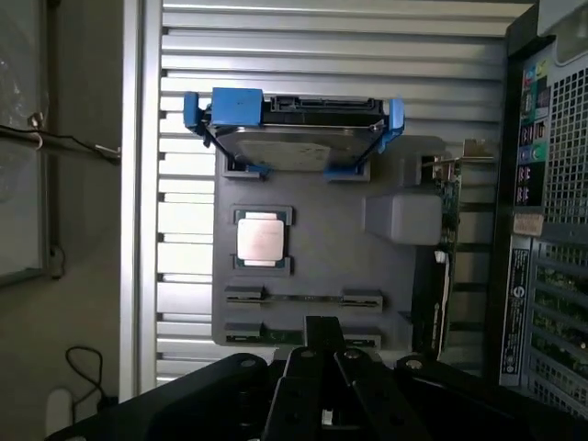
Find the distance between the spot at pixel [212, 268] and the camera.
Approx. 35.2 centimetres
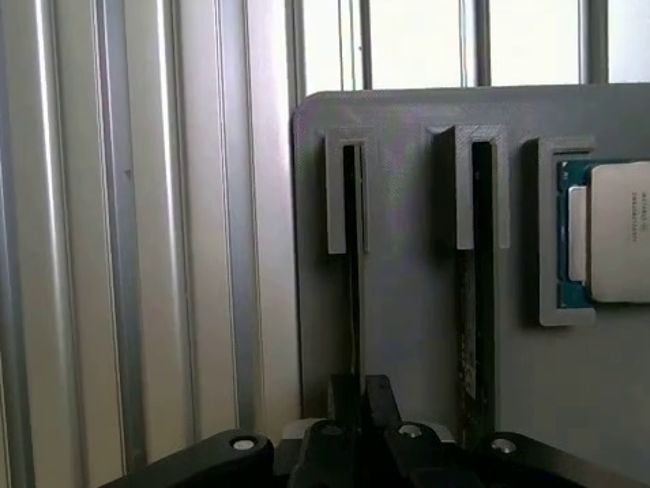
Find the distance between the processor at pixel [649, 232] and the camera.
Approx. 16.0 centimetres
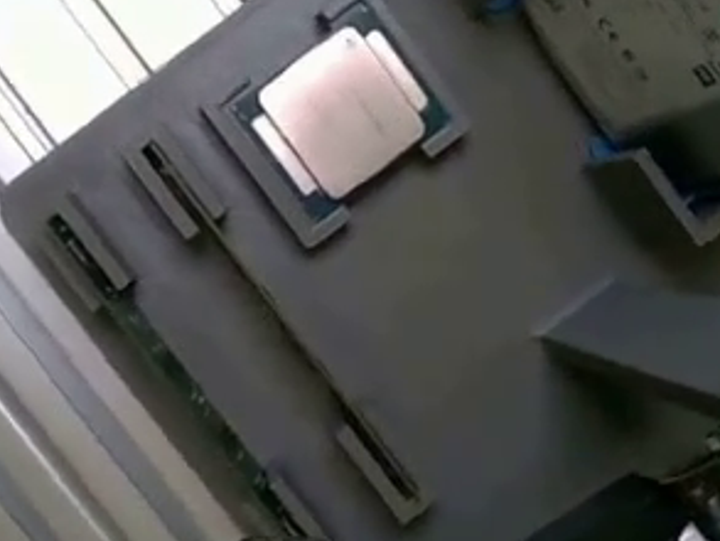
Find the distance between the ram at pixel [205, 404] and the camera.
Approx. 31.0 centimetres
